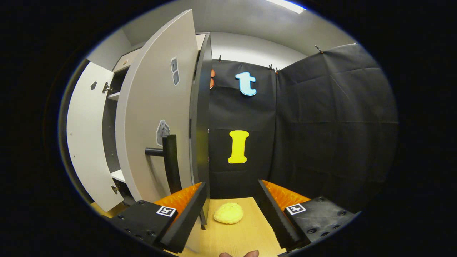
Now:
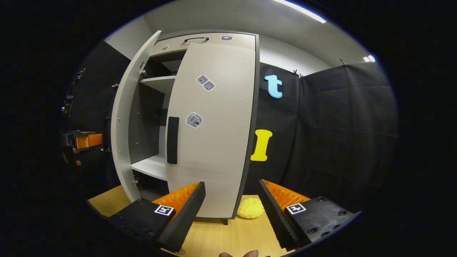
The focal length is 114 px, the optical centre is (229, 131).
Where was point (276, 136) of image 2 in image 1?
[254, 136]
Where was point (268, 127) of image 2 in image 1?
[243, 127]
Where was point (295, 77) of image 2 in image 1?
[270, 72]
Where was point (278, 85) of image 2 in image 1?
[251, 82]
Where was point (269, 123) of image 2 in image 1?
[244, 123]
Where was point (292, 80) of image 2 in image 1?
[267, 75]
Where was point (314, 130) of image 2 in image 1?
[294, 126]
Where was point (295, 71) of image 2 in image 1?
[270, 66]
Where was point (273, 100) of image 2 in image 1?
[246, 98]
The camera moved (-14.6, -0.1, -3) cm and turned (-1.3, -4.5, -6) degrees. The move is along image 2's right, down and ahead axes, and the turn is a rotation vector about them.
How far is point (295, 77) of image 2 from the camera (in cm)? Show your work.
Match in image 1: (270, 72)
Lens distortion: too large to triangulate
Estimated depth ≈ 100.2 cm
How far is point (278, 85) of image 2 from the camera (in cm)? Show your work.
Match in image 1: (251, 82)
Lens distortion: too large to triangulate
Estimated depth ≈ 97.0 cm
